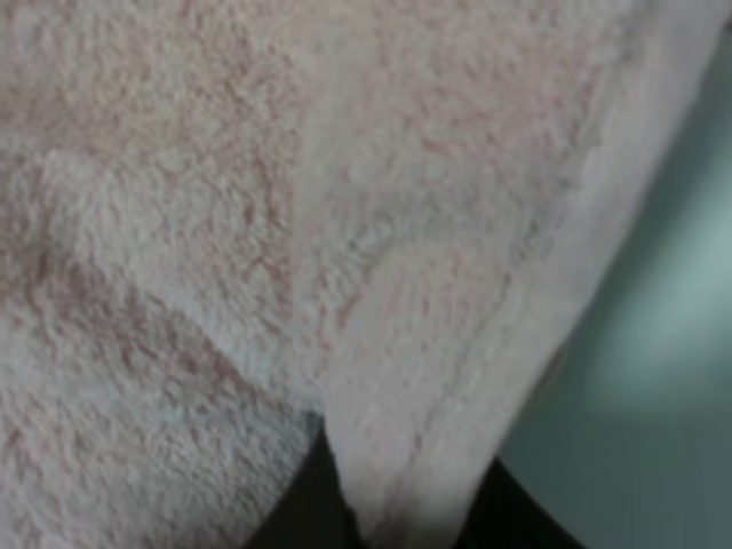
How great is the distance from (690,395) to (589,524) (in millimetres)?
30

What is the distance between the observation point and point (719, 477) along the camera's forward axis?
12.2 cm

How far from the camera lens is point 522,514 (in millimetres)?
87

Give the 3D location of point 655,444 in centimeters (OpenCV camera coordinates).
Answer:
(5.1, 2.8, 12.0)

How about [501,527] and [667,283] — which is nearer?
[501,527]

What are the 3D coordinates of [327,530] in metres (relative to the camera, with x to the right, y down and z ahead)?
(-0.004, 0.030, 0.082)

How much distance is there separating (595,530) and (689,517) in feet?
0.055

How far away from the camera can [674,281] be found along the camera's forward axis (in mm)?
110

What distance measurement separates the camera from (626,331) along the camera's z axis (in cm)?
11.4

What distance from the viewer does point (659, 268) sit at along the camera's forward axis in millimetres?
110

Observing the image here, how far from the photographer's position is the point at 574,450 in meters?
0.121

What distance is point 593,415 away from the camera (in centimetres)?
11.9

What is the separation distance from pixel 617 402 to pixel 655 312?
0.017 metres

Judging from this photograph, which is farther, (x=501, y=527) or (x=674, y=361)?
(x=674, y=361)

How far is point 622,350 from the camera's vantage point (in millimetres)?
115
